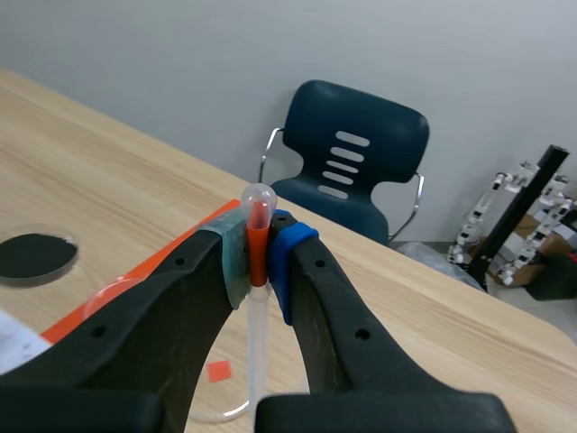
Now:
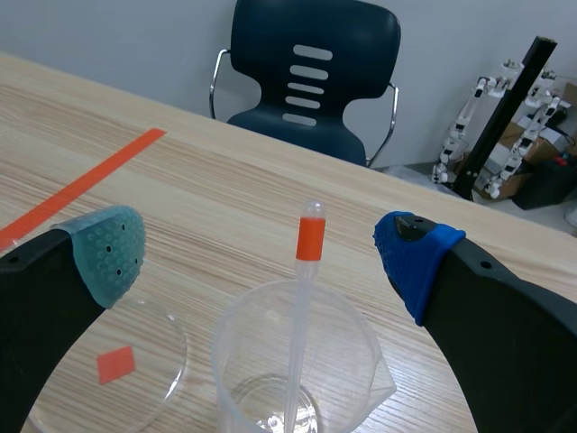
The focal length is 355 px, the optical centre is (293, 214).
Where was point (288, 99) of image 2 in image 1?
[325, 174]
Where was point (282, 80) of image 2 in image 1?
[322, 158]
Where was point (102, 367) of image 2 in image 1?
[210, 371]
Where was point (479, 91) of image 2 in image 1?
[496, 184]
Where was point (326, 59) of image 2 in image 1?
[364, 145]
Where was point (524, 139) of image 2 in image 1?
[537, 232]
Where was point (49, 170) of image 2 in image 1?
[164, 224]
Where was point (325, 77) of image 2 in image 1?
[361, 159]
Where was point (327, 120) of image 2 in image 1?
[357, 195]
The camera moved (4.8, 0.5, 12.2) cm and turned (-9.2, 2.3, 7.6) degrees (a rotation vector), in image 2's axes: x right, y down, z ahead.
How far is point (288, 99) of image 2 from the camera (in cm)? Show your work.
In image 1: (325, 174)
Lens distortion: small
Without the rotation = (325, 174) rotated by (9.2, -2.3, -7.6) degrees = (302, 112)
Shift in x = 302 − 288 = 14 px
Pixels from centre = 302 − 293 = 9 px
Depth = (focal length × move right − pixels from centre × move ahead) / shift = (355 × 4.8 − 9 × 12.2) / 14 = (1704 − 109.8) / 14 = 1594.2 / 14 = 113.9 cm
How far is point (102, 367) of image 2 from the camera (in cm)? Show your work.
In image 1: (210, 371)
Lens distortion: small
Without the rotation = (210, 371) rotated by (9.2, -2.3, -7.6) degrees = (217, 318)
Shift in x = 217 − 102 = 115 px
Pixels from centre = 217 − 293 = -76 px
Depth = (focal length × move right − pixels from centre × move ahead) / shift = (355 × 4.8 − (-76) × 12.2) / 115 = (1704 − (-927.2)) / 115 = 2631.2 / 115 = 22.9 cm
